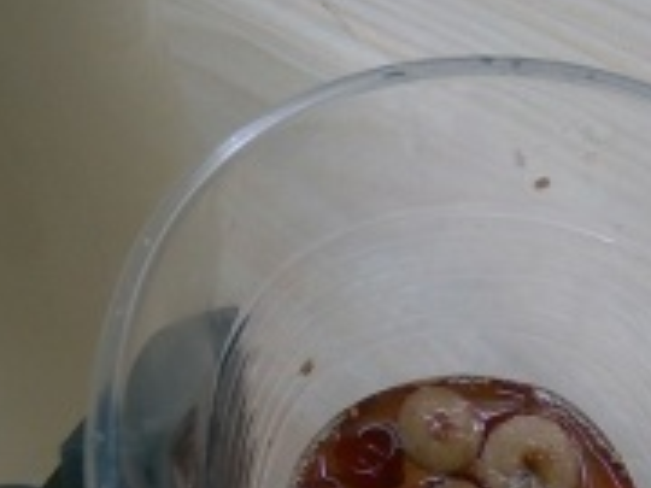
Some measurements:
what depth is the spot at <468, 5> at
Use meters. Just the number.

0.251

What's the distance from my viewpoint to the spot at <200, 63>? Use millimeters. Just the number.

243

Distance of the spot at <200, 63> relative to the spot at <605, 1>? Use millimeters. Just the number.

127

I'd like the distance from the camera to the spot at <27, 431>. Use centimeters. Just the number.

15.2

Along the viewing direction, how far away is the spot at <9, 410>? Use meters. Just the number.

0.147

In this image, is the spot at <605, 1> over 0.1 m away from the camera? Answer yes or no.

yes

